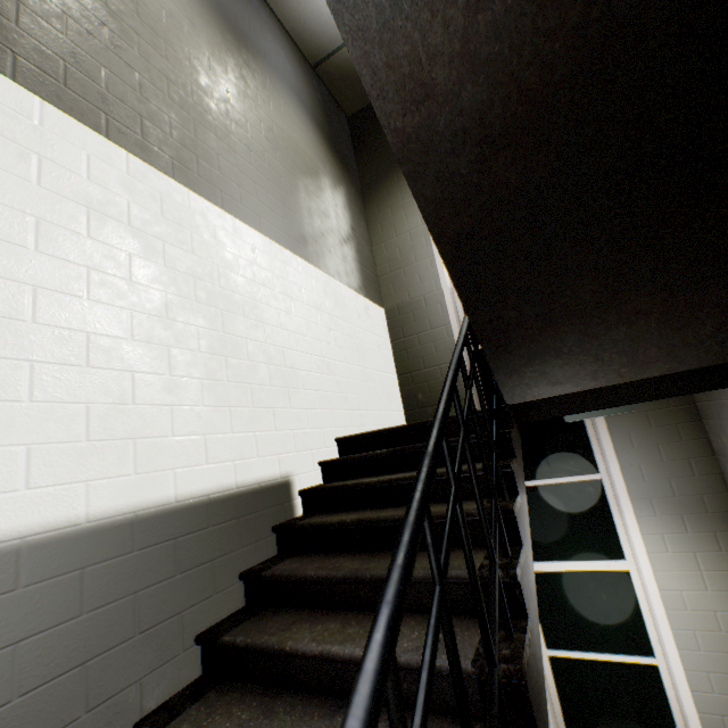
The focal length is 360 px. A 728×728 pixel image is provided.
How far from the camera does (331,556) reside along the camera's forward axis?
207 centimetres

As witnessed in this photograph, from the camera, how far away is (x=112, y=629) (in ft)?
4.87

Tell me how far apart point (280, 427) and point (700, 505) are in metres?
3.97

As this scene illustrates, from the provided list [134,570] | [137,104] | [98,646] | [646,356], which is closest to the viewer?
[98,646]

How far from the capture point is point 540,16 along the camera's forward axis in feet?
3.50

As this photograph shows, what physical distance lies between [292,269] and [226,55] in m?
2.02

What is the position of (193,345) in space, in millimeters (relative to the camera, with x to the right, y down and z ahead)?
(-1024, -113, 2191)

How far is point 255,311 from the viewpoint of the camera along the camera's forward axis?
2768 mm

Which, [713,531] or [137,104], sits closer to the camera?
[137,104]

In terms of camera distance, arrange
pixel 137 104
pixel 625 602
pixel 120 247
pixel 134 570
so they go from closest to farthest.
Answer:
1. pixel 134 570
2. pixel 120 247
3. pixel 137 104
4. pixel 625 602

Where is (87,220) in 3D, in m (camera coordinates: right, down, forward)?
(-1.38, -0.72, 1.82)

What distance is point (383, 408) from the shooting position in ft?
14.4

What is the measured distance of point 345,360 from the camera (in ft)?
12.6

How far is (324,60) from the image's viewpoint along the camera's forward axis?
16.7 feet

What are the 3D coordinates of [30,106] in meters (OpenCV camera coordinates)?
(-1.57, -1.21, 1.71)

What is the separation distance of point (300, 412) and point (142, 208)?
67.8 inches

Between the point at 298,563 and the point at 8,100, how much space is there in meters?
2.65

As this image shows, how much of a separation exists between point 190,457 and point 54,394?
700 millimetres

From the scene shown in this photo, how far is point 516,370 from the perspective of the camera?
229 cm

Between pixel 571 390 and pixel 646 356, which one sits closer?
pixel 646 356

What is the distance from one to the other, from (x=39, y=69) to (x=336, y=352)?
8.79ft

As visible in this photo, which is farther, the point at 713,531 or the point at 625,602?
the point at 625,602

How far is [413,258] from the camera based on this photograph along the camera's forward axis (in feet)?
16.9
